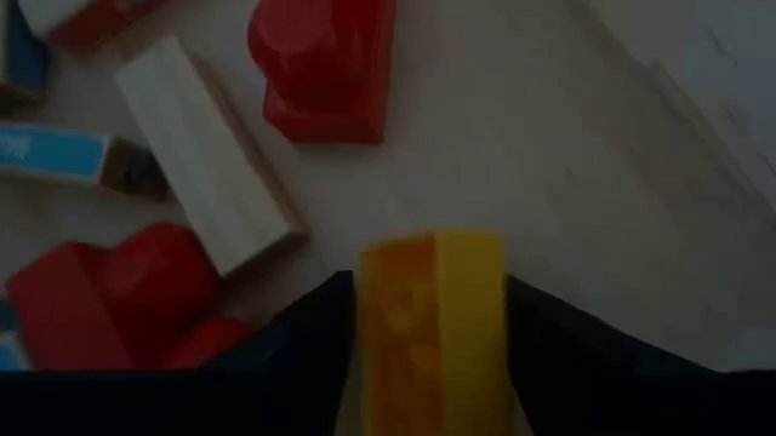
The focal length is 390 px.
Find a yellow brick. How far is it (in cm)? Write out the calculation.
Pixel: (433, 316)
Opposite edges: (359, 338), (506, 330)
Size in the image = sqrt((506 - 359)**2 + (338 - 330)**2) = 147 px
Physical size ~ 3.5 cm
Depth = focal length * physical size / size in the image = 390 * 3.5 / 147 = 9.3 cm
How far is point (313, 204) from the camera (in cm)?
12.3
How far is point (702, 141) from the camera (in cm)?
11.1
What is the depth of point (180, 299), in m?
0.105
